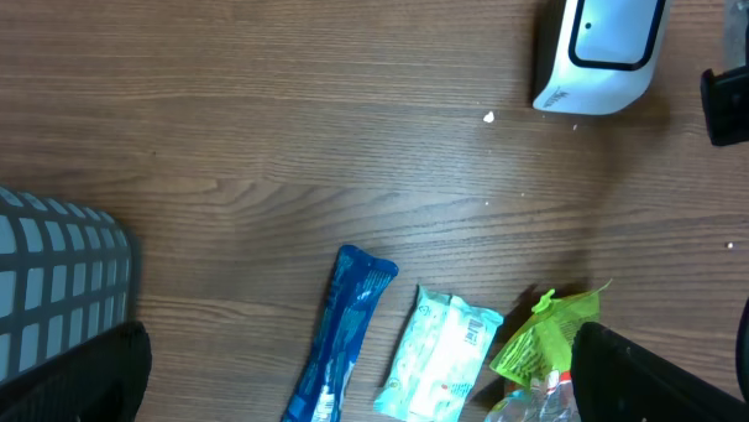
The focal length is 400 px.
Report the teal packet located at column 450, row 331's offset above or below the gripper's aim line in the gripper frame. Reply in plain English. The TCP, moving up or down in the tool frame to center on the teal packet located at column 450, row 331, needs to go 19.9cm down.
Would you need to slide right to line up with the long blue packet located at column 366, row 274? yep
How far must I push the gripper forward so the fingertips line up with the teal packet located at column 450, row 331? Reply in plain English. Along the tool axis, the teal packet located at column 450, row 331 sits beyond the tool tip by 21.2cm.
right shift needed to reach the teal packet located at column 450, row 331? yep
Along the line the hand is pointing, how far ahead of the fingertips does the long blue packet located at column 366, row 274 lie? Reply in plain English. Looking down the gripper's axis, the fingertips are behind the long blue packet located at column 366, row 274 by 23.9cm.
